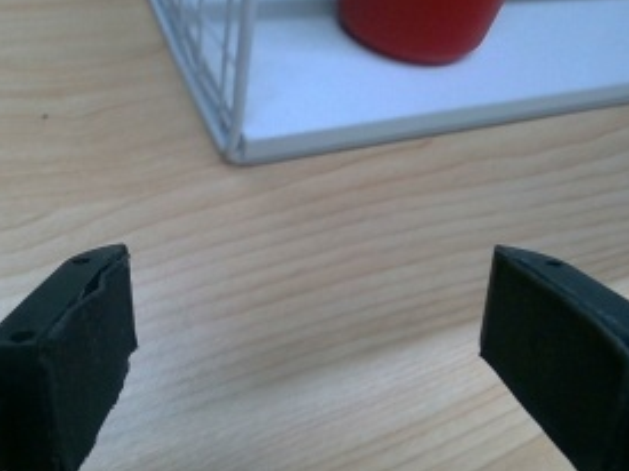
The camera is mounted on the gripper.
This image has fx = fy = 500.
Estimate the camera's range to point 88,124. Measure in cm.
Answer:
About 18.7cm
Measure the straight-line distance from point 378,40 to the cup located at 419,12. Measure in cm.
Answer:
About 2.0cm
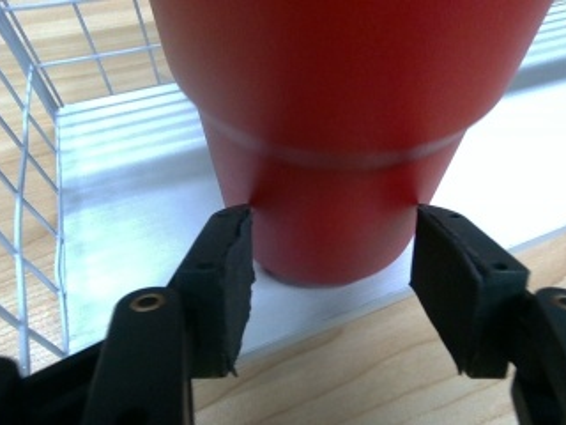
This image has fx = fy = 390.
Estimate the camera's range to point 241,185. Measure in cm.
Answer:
About 9.1cm
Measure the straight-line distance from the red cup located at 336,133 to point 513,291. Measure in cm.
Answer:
About 4.3cm
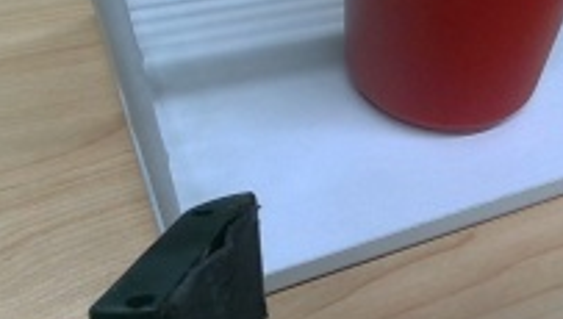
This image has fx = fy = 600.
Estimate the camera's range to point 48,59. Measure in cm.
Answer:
About 25.6cm
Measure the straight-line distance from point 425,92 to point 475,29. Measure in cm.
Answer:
About 2.9cm
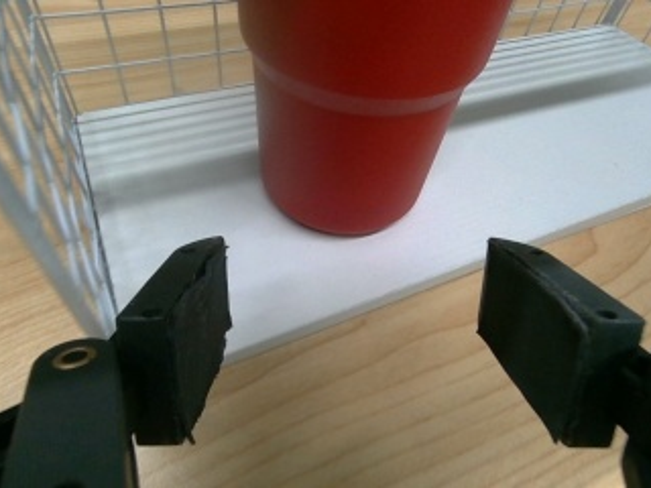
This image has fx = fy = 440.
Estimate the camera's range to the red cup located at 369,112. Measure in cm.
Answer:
About 13.3cm
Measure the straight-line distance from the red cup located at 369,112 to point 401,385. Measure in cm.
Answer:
About 9.8cm
